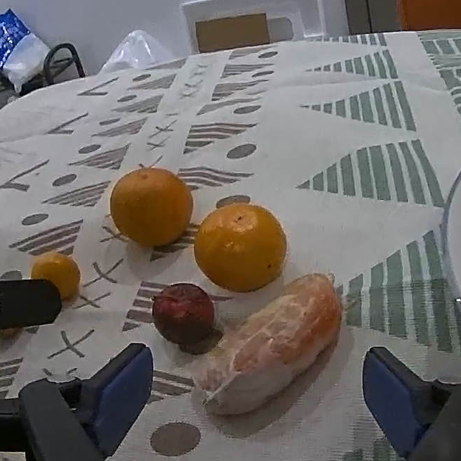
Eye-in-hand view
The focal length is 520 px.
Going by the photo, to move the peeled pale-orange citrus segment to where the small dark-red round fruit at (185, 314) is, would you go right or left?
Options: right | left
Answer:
left
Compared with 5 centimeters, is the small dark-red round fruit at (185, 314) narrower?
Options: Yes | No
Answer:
Yes
